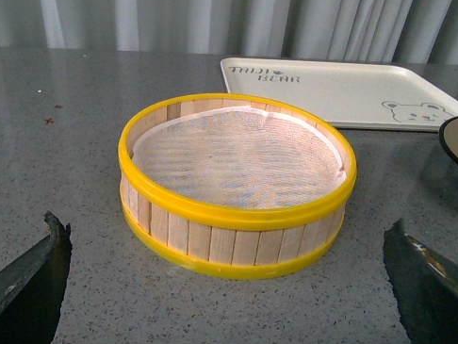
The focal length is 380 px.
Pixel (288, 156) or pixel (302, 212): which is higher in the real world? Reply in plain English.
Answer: The one that's higher is pixel (302, 212).
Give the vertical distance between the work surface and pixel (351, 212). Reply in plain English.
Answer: Pixel (351, 212) is 0.0 inches above the work surface.
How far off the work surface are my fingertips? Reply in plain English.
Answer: The fingertips are 6.3 inches off the work surface.
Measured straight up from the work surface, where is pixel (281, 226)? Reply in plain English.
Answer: Measured up from the work surface, pixel (281, 226) is at 2.1 inches.
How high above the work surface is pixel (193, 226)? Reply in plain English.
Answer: Pixel (193, 226) is 1.8 inches above the work surface.
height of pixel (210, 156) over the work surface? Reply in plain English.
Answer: Measured up from the work surface, pixel (210, 156) is at 1.1 inches.
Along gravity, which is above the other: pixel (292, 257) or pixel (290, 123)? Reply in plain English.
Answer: The one that's higher is pixel (290, 123).
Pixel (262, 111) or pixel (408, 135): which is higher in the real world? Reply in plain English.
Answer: The one that's higher is pixel (262, 111).
